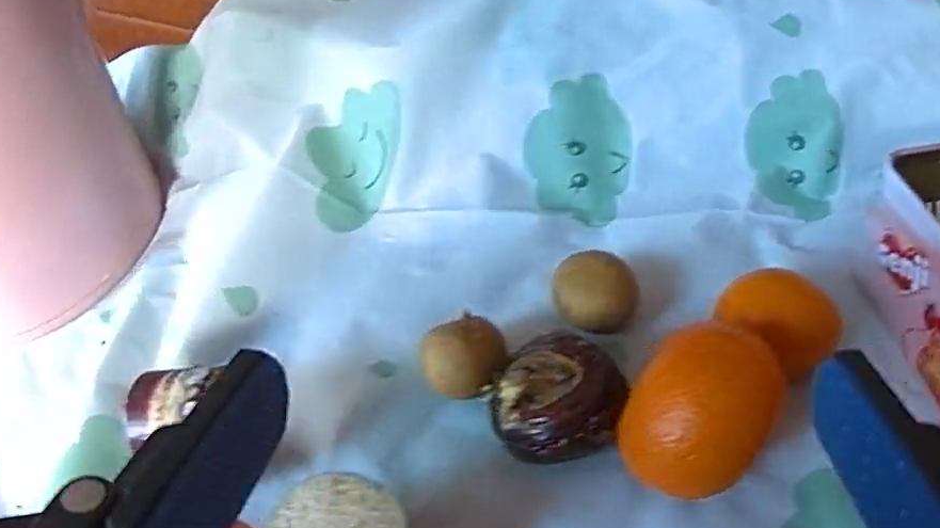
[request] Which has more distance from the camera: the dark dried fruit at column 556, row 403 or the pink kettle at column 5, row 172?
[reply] pink kettle
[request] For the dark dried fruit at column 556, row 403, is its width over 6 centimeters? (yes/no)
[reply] No.
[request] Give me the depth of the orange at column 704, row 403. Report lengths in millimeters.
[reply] 139
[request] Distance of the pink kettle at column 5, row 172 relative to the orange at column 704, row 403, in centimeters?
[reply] 24.9
